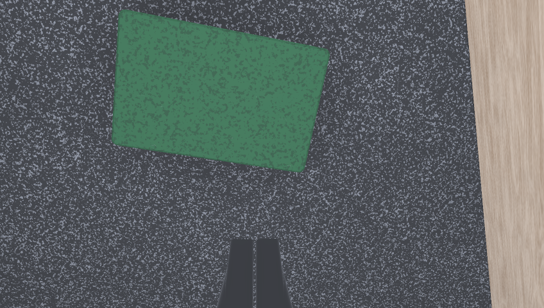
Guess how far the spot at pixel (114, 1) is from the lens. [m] around 0.196m
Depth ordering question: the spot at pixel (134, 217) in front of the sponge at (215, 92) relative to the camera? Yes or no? no
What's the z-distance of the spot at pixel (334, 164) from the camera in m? around 0.234m
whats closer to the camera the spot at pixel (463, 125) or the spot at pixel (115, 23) the spot at pixel (115, 23)
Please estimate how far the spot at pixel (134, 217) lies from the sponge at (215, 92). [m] around 0.110m
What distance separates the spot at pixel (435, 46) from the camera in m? around 0.215m
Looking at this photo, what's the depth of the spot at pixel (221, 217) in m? around 0.239m
